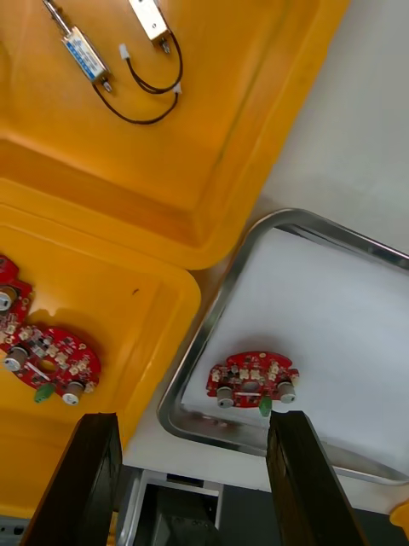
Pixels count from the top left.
Operator: How far apart, point to point, are point (16, 324) and point (332, 462) (mm)? Leave out the unit.
Robot: 375
Operator: How far apart, point to point, are point (86, 20) and point (107, 180) (mm)? Leave out the unit.
Robot: 103
Operator: How far apart, point to point, are point (95, 20) and point (358, 276) (mm)? Leave out the unit.
Robot: 290
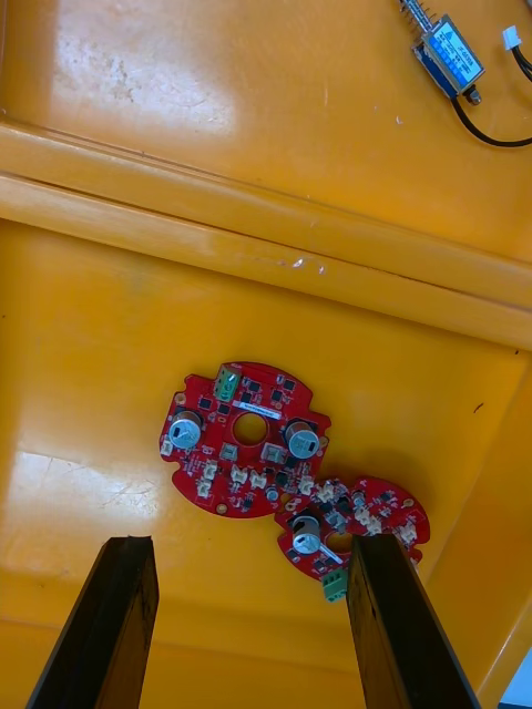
Operator: How far apart, point to point, are point (490, 399) and point (508, 208) (mm)? Leave out the unit.
Robot: 107
Operator: How far apart, point to point, are point (234, 384) and point (390, 52) (mm)? Leave out the unit.
Robot: 177
Operator: How far apart, point to point, are point (113, 237) and point (183, 34) (mm)? Leave out the unit.
Robot: 108
